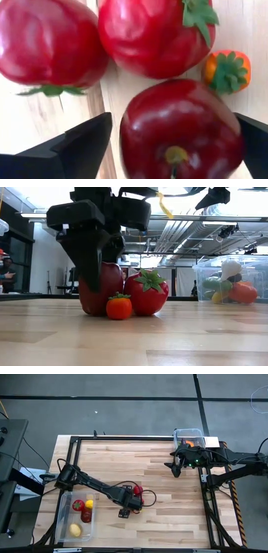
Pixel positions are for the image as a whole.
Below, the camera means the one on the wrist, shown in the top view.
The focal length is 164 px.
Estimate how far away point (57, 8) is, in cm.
9.1
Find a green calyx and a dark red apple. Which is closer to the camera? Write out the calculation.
Green calyx: pixel (228, 70), depth ≈ 11.1 cm
Dark red apple: pixel (179, 131), depth ≈ 7.4 cm
Depths: 7.4 < 11.1
Closer: dark red apple
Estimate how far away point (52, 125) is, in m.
0.168
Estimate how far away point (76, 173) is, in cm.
6.8
